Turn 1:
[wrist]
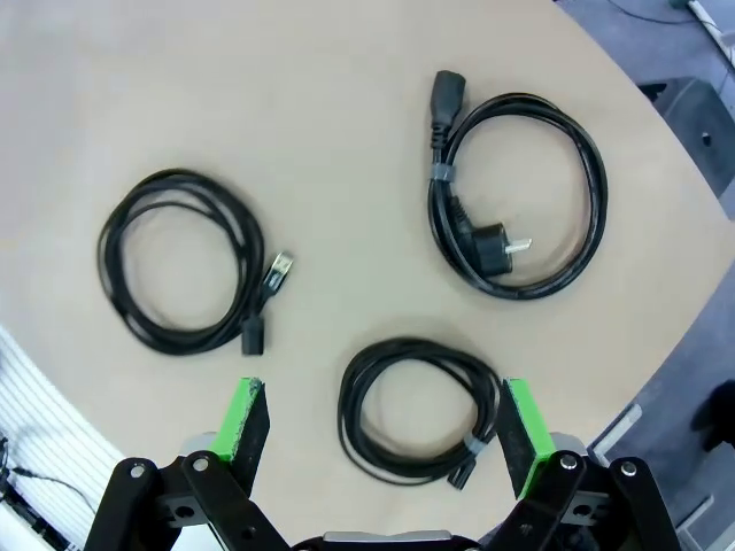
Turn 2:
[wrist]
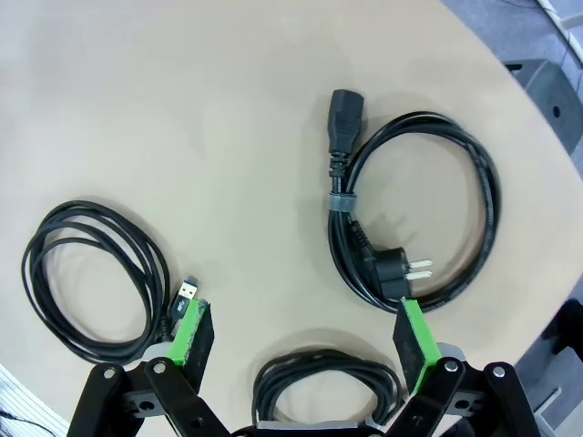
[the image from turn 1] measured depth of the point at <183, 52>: 285 millimetres
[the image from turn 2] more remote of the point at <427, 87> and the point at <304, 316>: the point at <304, 316>
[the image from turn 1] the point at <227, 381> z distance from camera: 340 millimetres
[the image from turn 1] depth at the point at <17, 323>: 341 millimetres
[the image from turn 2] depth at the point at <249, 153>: 231 millimetres
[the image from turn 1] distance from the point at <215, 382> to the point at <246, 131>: 214 millimetres
